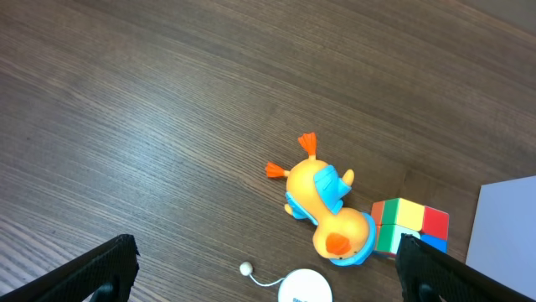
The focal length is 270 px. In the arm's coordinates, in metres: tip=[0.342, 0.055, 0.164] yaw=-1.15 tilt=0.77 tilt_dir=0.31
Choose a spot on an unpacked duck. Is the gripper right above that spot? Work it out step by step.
Unpacked duck: at (322, 205)
Spot straight below the gripper: (246, 242)
Offset right in the picture ≈ 0.064 m
Offset up in the picture ≈ 0.030 m
Picture right, in the arm's axes = (cos(yaw), sin(yaw)) = (cos(-1.15), sin(-1.15)) = (0.408, -0.913)
Picture up, in the arm's axes = (-sin(yaw), cos(yaw)) = (0.913, 0.408)
Move = offset right × picture right + offset up × picture up = 0.064 × (0.408, -0.913) + 0.030 × (0.913, 0.408) = (0.054, -0.046) m
New position = tip + move = (0.342, 0.055) + (0.054, -0.046) = (0.396, 0.009) m
Distance to move = √(0.054² + (-0.046)²) = 0.071 m
Lined up (within 0.02 m)? 0.071 ≥ 0.02, so no
